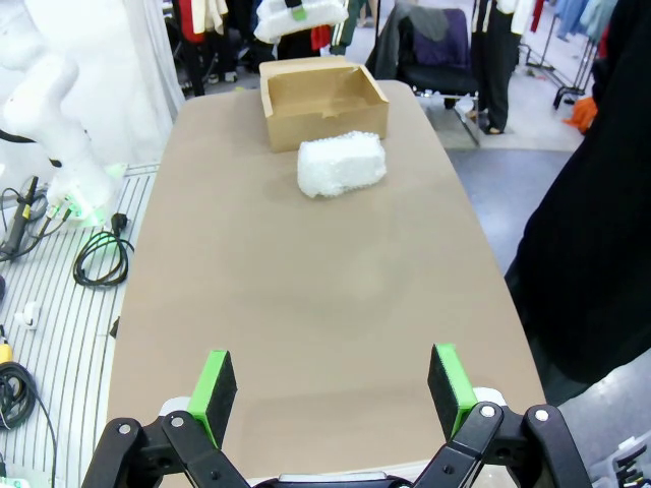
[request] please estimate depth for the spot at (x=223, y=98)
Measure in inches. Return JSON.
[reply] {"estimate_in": 34.7}
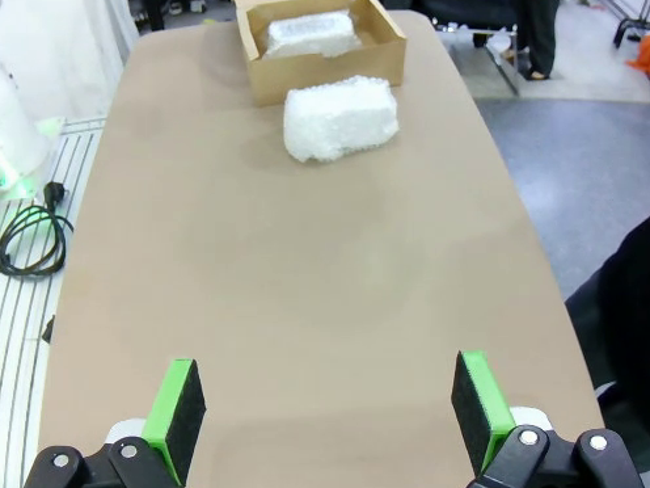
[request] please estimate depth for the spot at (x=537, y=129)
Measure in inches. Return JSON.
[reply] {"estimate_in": 80.4}
